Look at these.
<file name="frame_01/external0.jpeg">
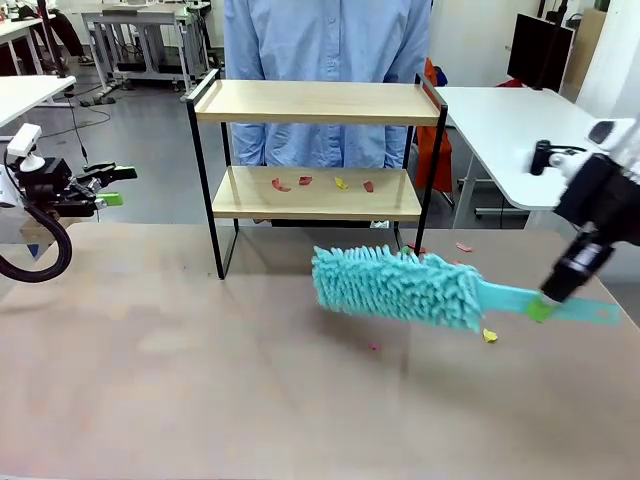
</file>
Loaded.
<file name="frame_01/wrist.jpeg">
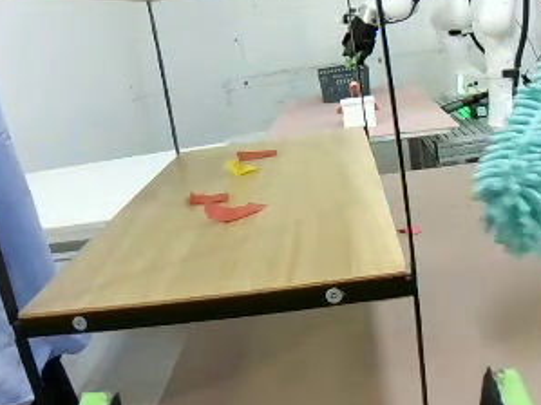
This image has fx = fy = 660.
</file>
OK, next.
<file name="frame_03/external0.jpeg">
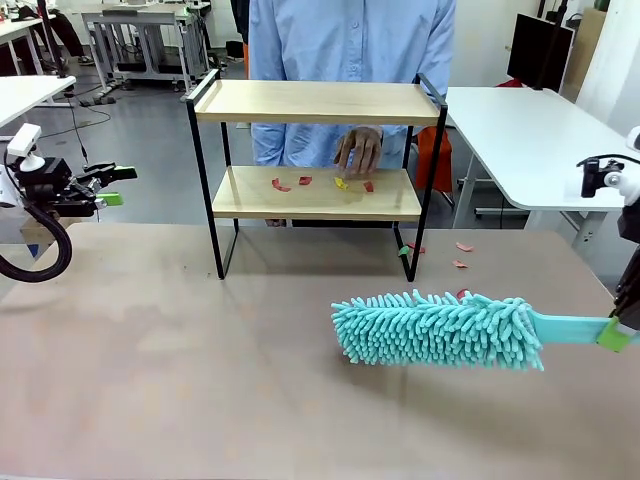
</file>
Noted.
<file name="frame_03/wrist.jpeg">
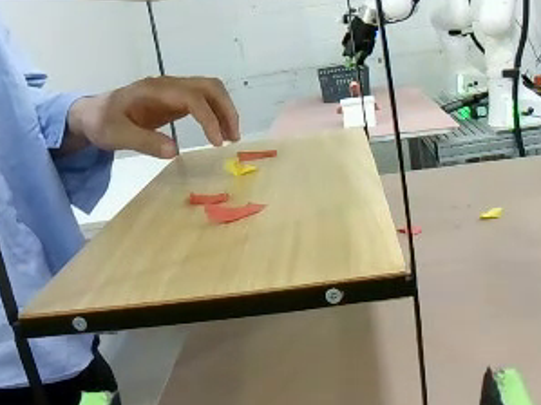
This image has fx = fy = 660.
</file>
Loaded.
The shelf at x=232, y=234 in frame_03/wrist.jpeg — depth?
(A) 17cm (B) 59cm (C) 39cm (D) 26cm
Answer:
C
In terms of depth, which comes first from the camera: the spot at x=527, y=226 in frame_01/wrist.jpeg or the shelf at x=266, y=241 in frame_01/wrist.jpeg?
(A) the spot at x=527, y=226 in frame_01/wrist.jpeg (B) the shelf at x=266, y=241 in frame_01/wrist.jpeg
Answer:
B
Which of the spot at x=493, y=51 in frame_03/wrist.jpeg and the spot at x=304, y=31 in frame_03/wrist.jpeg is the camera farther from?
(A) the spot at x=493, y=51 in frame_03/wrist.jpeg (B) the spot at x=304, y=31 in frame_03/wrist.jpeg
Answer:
B
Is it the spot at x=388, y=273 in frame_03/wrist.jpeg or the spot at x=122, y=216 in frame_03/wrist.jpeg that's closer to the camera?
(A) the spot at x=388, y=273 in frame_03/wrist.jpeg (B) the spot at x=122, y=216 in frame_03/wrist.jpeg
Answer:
A
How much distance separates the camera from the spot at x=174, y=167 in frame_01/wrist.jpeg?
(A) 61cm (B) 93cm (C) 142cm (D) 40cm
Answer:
A
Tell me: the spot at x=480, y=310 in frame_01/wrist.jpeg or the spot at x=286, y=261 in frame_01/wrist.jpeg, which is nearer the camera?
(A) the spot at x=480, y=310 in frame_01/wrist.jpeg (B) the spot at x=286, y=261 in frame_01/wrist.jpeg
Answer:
B
